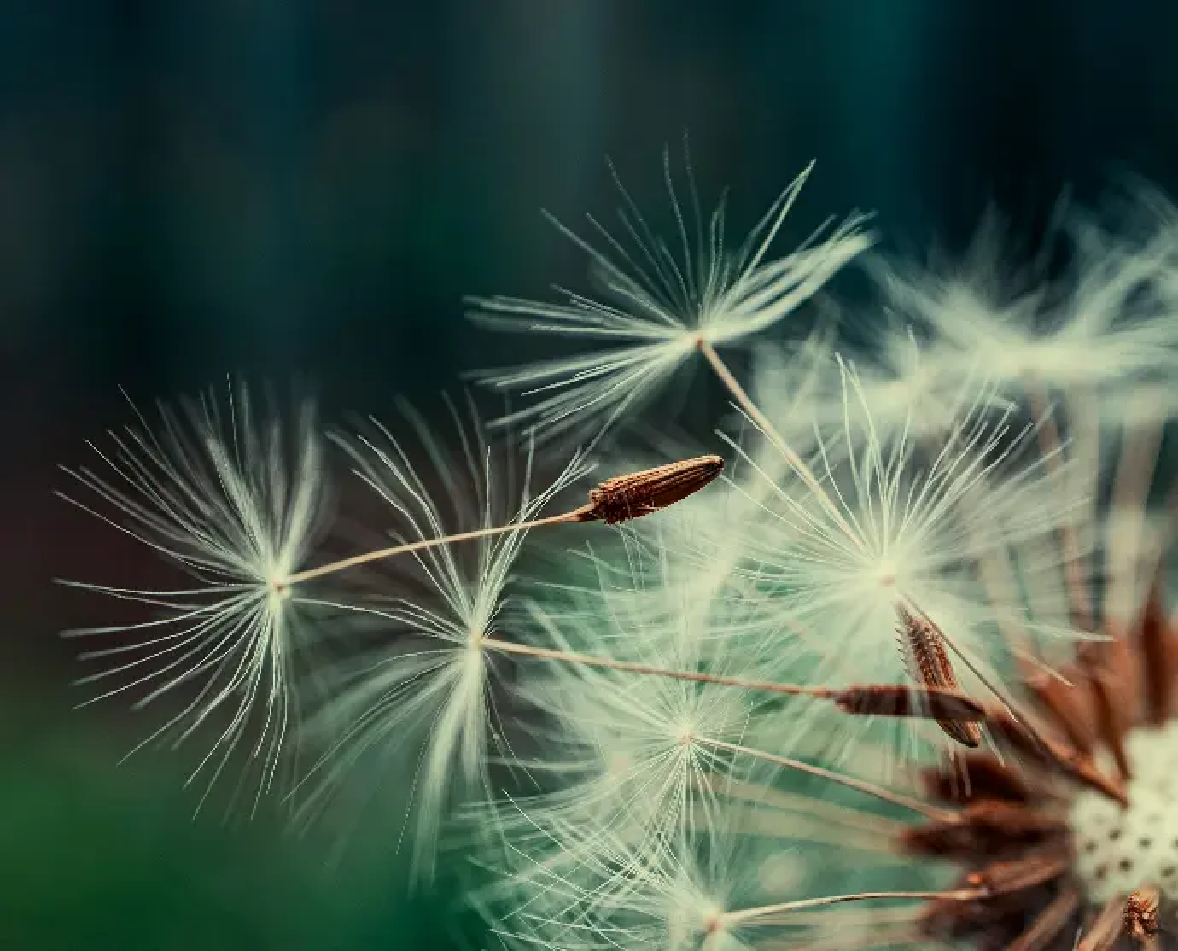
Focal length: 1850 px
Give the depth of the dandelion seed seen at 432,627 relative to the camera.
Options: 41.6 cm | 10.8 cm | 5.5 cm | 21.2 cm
5.5 cm

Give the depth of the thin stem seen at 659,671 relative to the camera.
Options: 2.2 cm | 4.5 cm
4.5 cm

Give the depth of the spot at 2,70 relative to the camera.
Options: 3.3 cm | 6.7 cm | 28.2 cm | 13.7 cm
6.7 cm

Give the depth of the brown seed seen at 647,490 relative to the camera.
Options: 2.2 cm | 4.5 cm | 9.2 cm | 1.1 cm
4.5 cm

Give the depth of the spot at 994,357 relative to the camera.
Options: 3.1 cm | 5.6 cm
5.6 cm

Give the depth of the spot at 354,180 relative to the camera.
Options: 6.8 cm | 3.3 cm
6.8 cm

